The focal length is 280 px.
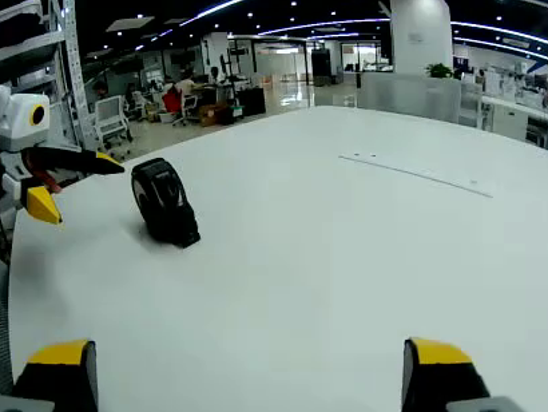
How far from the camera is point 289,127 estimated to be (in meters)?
0.77

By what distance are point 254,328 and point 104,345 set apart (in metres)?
0.12

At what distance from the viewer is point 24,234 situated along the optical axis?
0.34 m

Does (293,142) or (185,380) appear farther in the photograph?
(293,142)

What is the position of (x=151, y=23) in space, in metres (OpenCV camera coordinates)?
(-2.413, -3.755, 4.498)

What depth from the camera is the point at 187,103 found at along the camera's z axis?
461.3cm

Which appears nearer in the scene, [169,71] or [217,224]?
[217,224]

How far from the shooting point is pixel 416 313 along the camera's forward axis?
0.19 meters

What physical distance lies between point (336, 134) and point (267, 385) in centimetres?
62.6

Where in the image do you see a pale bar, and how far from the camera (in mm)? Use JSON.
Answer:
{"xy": [416, 173], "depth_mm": 441}

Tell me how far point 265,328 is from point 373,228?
17.5 centimetres

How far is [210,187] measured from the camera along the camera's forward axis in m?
0.44

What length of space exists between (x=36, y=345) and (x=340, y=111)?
1.05 m

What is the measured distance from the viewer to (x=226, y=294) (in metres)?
0.23

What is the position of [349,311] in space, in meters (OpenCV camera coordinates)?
(0.060, 0.082, 0.206)

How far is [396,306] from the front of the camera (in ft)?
0.67

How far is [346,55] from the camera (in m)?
4.91

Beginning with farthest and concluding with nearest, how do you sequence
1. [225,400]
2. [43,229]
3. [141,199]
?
[43,229] → [141,199] → [225,400]
